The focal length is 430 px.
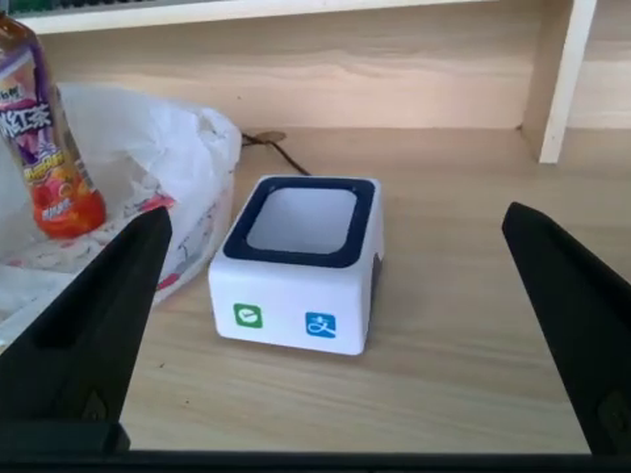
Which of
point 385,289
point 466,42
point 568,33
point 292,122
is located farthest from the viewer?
point 292,122

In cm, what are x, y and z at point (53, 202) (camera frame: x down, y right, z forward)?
(-3.1, -24.1, 39.4)

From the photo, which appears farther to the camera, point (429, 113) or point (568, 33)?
point (429, 113)

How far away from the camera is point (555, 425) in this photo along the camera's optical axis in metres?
0.221

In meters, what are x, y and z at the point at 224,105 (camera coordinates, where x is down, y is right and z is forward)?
(-0.188, -0.131, 0.620)

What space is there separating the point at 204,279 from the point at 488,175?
0.974ft

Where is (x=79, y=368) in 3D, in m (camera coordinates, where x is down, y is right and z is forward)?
(0.023, -0.040, 0.074)

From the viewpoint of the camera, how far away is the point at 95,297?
0.086 m

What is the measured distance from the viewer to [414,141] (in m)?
0.530

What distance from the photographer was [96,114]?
45.7 cm

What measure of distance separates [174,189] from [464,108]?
361 mm

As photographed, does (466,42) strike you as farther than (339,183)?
Yes

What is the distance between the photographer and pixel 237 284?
0.837 ft

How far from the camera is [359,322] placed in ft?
0.799

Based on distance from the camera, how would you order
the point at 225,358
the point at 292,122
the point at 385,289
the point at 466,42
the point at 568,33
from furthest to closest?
the point at 292,122, the point at 466,42, the point at 568,33, the point at 385,289, the point at 225,358

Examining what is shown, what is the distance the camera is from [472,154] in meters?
0.482

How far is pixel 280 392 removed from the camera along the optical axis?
25.0 centimetres

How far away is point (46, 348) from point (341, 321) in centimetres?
18.4

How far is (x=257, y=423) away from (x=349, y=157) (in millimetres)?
348

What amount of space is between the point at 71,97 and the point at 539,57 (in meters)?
0.494

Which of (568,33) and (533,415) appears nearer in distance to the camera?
(533,415)

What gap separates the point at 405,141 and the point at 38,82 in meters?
0.384

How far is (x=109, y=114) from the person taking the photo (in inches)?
18.22
